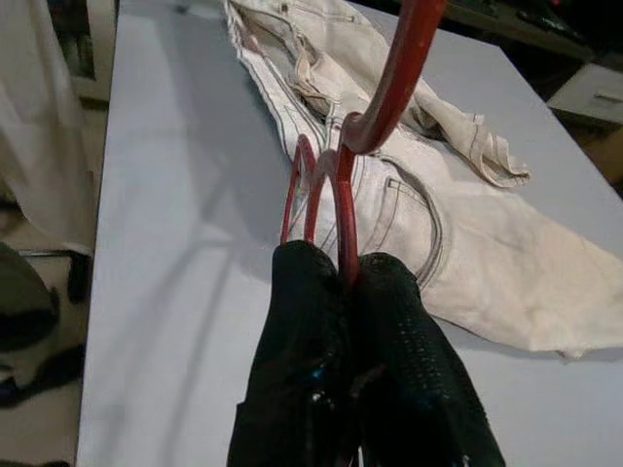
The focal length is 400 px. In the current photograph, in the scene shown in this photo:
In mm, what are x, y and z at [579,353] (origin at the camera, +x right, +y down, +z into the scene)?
(250, 116, 366)

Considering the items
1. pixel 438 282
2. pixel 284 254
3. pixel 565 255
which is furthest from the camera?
pixel 565 255

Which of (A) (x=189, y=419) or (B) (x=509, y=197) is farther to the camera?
(B) (x=509, y=197)

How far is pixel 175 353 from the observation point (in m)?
0.245

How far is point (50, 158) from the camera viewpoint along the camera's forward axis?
2.178ft

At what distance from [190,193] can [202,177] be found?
0.069 ft

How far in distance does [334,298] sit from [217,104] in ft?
1.202

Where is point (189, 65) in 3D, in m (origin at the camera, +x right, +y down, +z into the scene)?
(-0.132, -0.176, 0.419)

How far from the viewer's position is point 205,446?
0.724 ft

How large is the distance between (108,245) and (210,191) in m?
0.092

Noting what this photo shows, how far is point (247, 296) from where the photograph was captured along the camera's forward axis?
286mm

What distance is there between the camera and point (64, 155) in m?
0.669

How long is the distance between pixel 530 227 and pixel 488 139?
0.357 ft

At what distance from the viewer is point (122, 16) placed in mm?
434

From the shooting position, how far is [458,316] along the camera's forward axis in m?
0.333

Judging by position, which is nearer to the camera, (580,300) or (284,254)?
(284,254)

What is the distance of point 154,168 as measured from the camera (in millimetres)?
327

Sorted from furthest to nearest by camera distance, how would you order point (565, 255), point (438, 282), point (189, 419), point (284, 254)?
1. point (565, 255)
2. point (438, 282)
3. point (189, 419)
4. point (284, 254)

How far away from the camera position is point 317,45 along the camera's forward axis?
1.626 feet

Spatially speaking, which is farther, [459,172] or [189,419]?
[459,172]

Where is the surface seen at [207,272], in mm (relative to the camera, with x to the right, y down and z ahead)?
(-76, 31, 287)

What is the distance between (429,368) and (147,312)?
0.234m

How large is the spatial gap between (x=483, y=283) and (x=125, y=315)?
28.5 centimetres
